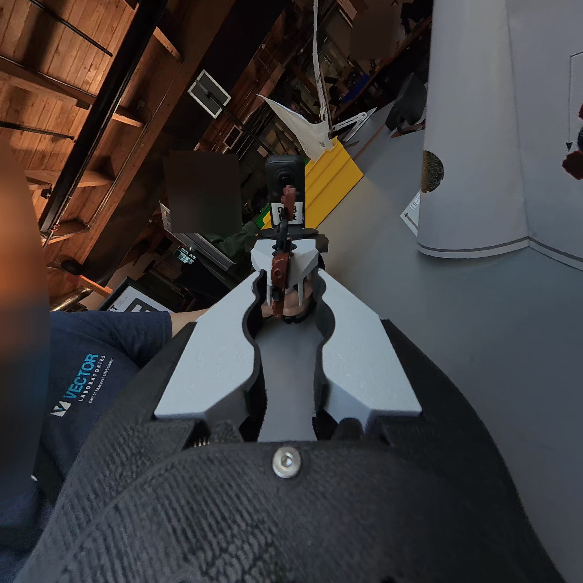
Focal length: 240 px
* **depth at the spot at pixel (x=256, y=326):** 108 mm
* **depth at the spot at pixel (x=49, y=199):** 3547 mm
* **depth at the spot at pixel (x=45, y=211):** 3624 mm
